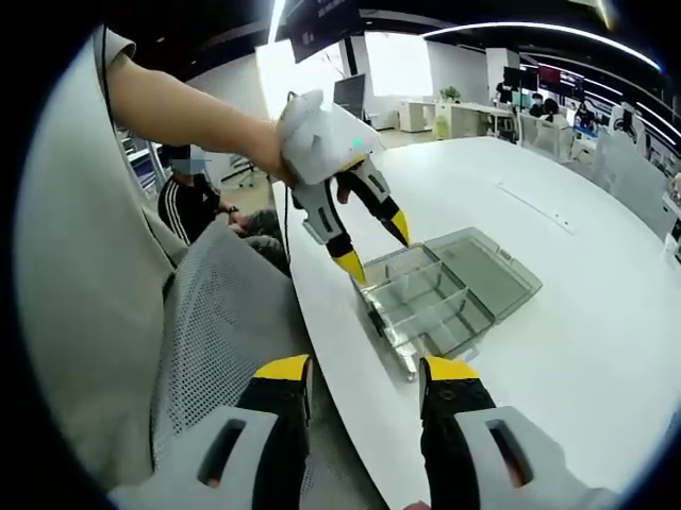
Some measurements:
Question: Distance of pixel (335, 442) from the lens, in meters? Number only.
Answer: 0.179

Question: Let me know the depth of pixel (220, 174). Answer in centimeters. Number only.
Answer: 357.3

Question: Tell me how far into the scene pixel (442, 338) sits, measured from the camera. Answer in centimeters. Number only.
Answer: 25.2

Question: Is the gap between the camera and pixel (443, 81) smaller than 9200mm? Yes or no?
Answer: yes

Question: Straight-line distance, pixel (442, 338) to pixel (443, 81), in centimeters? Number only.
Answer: 578.8

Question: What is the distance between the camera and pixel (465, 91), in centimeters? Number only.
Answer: 391.6

